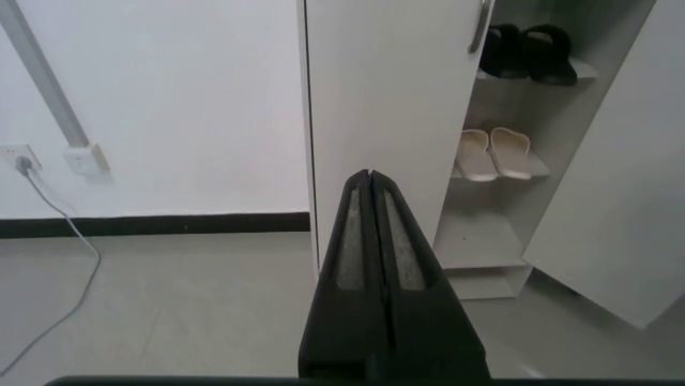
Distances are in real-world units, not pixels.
Point <623, 149> and point <490, 329> are forty-seven centimetres apart.
Point <508, 291> appears at a camera distance of eighty-six centimetres.
From where the picture was taken, point <490, 329> is about eighty centimetres away.
